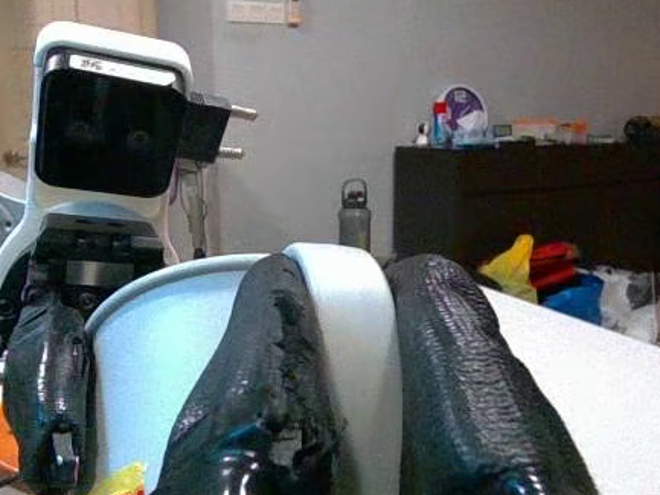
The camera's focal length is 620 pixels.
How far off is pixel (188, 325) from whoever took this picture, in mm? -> approximately 106 millimeters
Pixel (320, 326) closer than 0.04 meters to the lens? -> no
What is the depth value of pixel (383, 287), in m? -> approximately 0.082 meters
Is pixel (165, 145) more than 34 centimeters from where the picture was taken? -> no
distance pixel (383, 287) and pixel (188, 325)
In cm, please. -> approximately 4.1 centimeters
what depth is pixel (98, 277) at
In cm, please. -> approximately 17.3 centimeters
